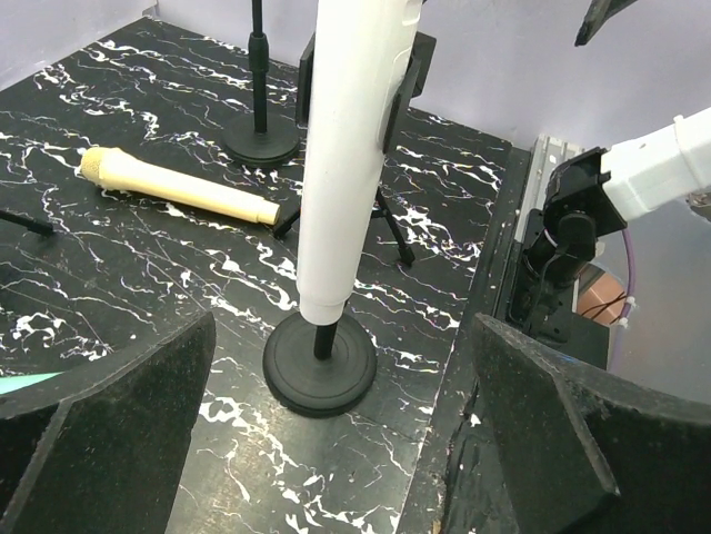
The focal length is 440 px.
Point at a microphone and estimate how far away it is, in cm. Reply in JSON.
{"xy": [112, 169], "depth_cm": 49.3}
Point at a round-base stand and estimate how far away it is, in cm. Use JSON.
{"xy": [317, 388], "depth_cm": 39.7}
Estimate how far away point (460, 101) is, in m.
0.709
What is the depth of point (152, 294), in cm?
44.6
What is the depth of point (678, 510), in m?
0.061
